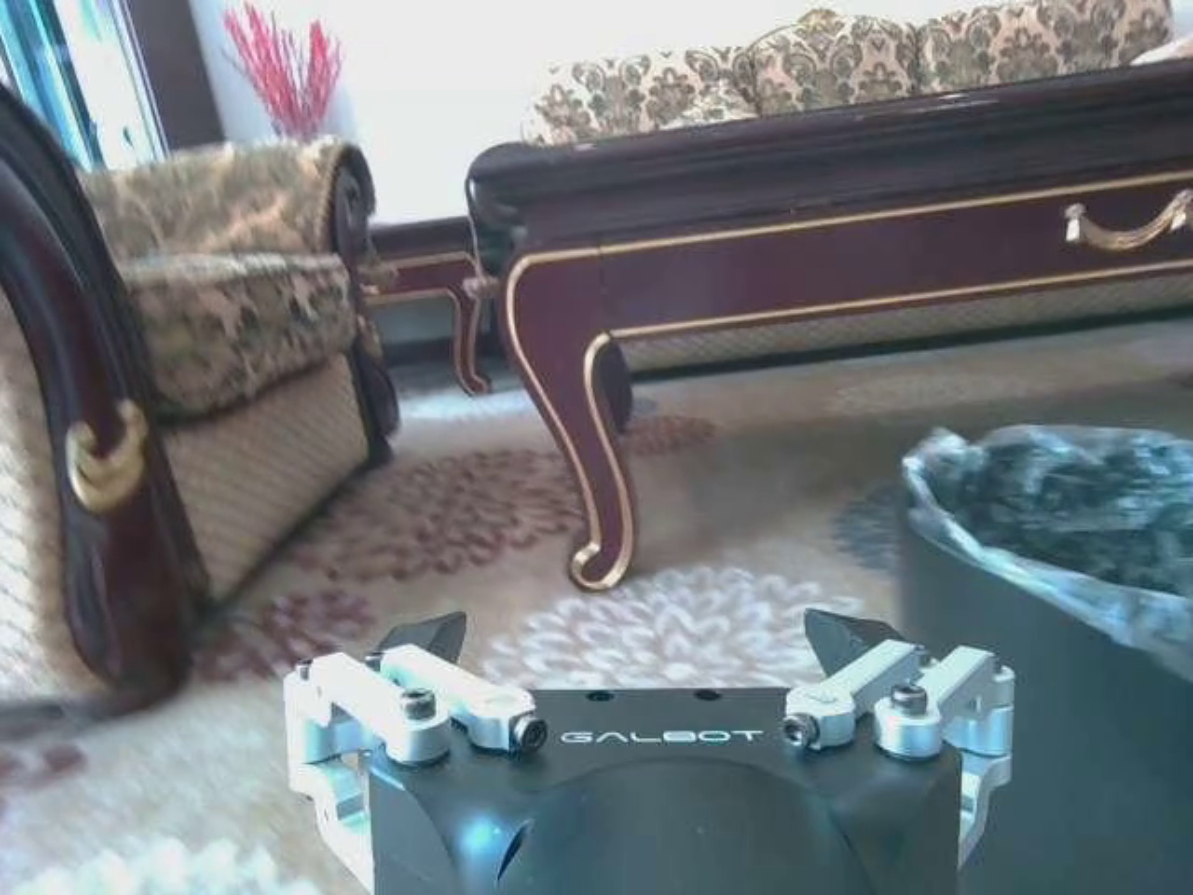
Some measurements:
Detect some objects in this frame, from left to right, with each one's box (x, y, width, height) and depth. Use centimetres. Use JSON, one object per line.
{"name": "floral armchair", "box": [0, 90, 397, 632], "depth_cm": 85.6}
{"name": "pink decorative branches", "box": [224, 2, 117, 138], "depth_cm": 252.3}
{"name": "dark wood side table", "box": [362, 218, 138, 179], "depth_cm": 201.1}
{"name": "dark wood coffee table", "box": [468, 62, 725, 527], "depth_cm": 76.3}
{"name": "floral sofa", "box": [522, 0, 650, 369], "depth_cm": 233.8}
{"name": "black trash can", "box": [897, 466, 296, 429], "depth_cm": 33.3}

